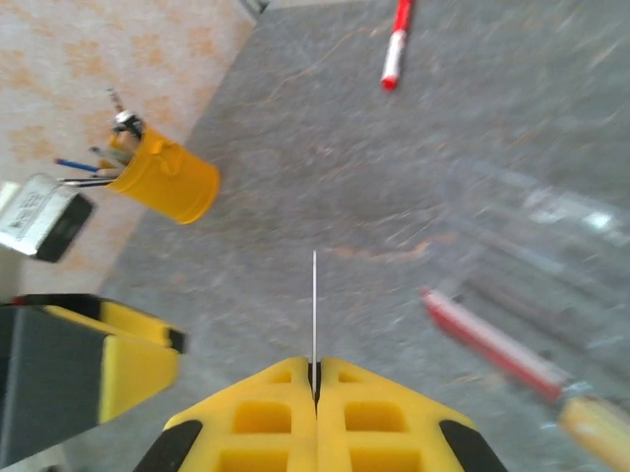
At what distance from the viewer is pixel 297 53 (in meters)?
0.533

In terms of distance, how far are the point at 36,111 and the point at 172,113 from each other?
0.612 ft

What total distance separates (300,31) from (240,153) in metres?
0.202

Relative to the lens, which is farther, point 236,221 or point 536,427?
point 236,221

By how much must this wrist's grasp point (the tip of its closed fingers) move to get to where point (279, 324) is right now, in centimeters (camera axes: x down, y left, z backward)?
(5.3, 3.9, -28.0)

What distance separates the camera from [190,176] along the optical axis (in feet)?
1.570

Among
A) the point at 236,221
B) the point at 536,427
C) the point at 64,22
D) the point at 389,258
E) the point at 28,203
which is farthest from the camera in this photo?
the point at 64,22

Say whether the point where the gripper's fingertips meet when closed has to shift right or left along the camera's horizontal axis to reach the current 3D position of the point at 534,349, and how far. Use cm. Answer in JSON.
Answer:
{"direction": "right", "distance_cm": 14.0}

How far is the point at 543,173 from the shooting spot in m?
0.288

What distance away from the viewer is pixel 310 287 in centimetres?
36.9

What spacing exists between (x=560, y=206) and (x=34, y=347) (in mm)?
317

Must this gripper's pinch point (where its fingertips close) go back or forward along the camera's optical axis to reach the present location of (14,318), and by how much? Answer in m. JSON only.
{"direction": "forward", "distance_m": 0.058}

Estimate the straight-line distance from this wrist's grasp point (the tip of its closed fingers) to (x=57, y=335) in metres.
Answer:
0.120

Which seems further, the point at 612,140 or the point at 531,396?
the point at 612,140

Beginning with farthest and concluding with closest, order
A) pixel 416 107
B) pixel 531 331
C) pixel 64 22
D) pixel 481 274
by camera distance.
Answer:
pixel 64 22 > pixel 416 107 > pixel 481 274 > pixel 531 331

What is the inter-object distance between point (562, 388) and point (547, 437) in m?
0.057

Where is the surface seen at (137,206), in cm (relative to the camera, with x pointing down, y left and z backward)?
(-4.2, 29.5, -62.3)

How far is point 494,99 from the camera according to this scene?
33.5cm

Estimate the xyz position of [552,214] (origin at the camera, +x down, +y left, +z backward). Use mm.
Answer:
(-13, -168, -274)

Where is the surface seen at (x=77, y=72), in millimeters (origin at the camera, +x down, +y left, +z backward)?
(-221, 333, -525)

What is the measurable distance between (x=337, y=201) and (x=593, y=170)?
0.214 metres

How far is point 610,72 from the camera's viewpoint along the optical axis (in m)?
0.289

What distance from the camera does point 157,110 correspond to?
61.4cm

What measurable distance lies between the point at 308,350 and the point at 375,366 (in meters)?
0.067

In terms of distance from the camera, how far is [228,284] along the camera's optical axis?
43.3 cm

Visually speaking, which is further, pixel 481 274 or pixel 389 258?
pixel 389 258

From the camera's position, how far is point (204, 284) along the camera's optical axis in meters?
0.456
